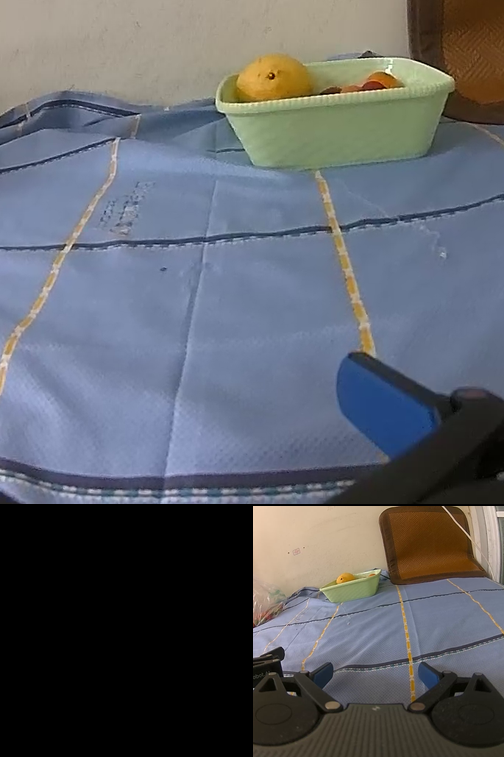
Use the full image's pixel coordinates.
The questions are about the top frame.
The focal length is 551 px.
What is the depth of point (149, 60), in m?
0.53
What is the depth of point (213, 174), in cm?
38.9
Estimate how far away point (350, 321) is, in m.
0.22
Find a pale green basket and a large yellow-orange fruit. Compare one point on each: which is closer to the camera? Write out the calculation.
Pale green basket: at (336, 131), depth ≈ 34.8 cm
Large yellow-orange fruit: at (274, 77), depth ≈ 43.6 cm
Compare the depths: 34.8 < 43.6
Closer to the camera: pale green basket
